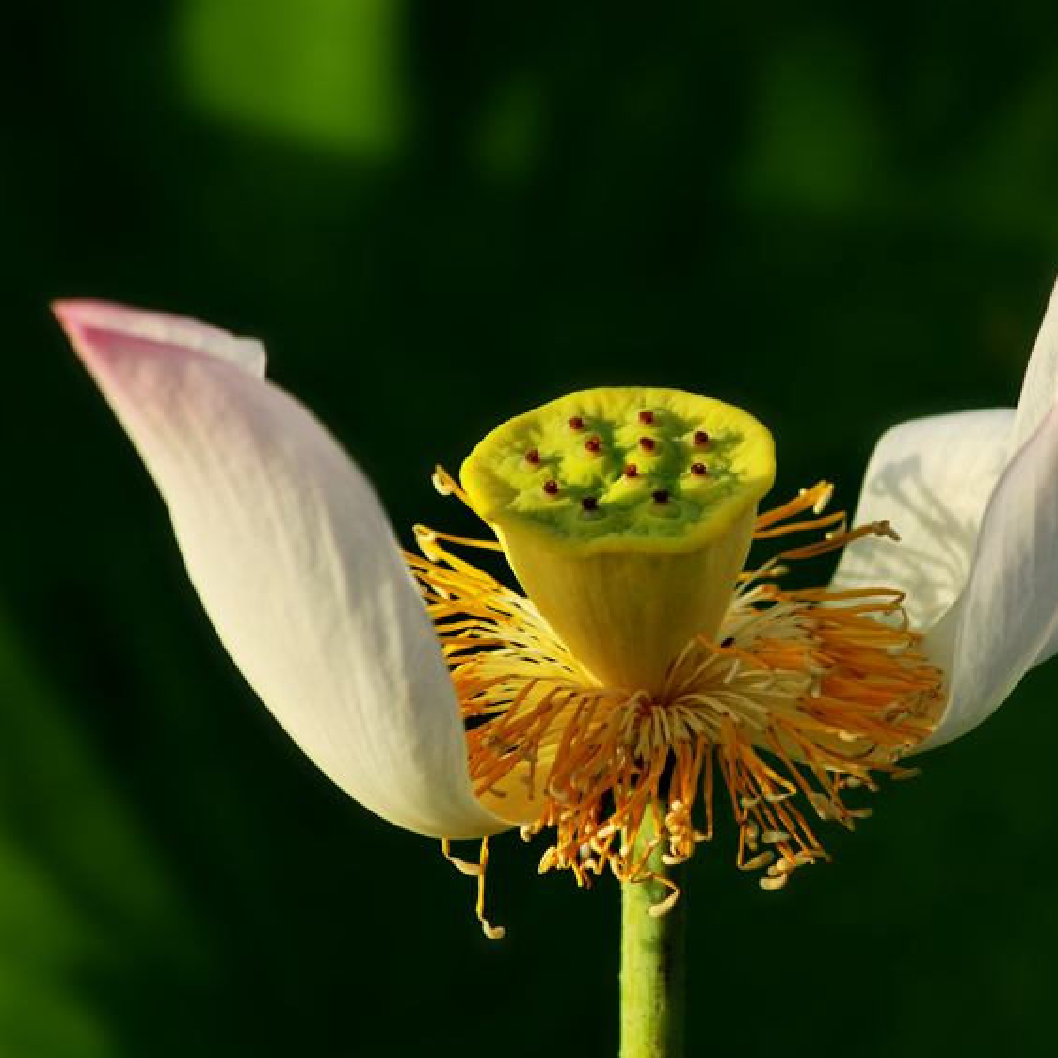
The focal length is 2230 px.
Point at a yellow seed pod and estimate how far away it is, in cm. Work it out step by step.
Position in the image: (624, 518)
Edges: (597, 390), (657, 688)
Span in the image = sqrt((657 - 597)^2 + (688 - 390)^2) = 304 px
Actual span: about 3.5 cm
Depth = focal length * actual span / span in the image = 2230 * 3.5 / 304 = 25.7 cm
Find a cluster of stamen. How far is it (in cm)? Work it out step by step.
Position in the image: (697, 725)
Edges: (464, 718), (934, 706)
Span in the image = sqrt((934 - 464)^2 + (718 - 706)^2) = 470 px
Actual span: about 5.7 cm
Depth = focal length * actual span / span in the image = 2230 * 5.7 / 470 = 27.0 cm
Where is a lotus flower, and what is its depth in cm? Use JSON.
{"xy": [770, 657], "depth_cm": 27.6}
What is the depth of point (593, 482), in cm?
26.0
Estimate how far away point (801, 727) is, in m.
0.272
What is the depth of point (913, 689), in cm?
26.9
